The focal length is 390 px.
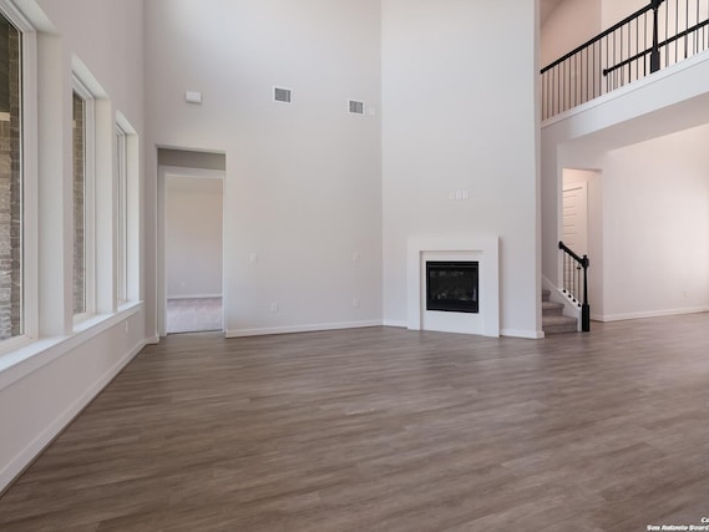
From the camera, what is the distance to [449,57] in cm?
610

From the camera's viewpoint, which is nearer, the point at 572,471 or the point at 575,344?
the point at 572,471

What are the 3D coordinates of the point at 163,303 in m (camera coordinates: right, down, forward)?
(-2.89, 0.57, 5.99)

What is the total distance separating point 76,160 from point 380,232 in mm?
4308

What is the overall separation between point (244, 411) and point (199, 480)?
3.06 ft

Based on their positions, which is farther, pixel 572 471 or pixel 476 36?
pixel 476 36

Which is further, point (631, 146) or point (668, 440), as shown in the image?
point (631, 146)

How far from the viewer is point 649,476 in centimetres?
197

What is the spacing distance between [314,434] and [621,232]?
690cm

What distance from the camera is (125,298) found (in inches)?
191

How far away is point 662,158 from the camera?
7.32 metres

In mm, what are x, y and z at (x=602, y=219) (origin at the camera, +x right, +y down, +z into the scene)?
(4306, -800, 6849)

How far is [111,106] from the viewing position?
148 inches

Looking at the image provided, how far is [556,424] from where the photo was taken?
2629 mm

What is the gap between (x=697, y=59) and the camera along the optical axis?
435 centimetres

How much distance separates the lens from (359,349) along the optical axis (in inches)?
194

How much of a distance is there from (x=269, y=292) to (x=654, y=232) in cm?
703

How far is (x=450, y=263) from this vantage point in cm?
606

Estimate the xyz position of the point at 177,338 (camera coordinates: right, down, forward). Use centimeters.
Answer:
(-258, 105, 576)

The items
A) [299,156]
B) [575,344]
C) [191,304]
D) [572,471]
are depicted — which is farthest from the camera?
[191,304]

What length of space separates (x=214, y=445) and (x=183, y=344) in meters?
3.31

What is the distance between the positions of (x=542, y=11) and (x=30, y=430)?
1094 centimetres

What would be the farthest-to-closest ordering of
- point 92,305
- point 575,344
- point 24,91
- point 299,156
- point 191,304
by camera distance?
point 191,304 > point 299,156 > point 575,344 > point 92,305 > point 24,91
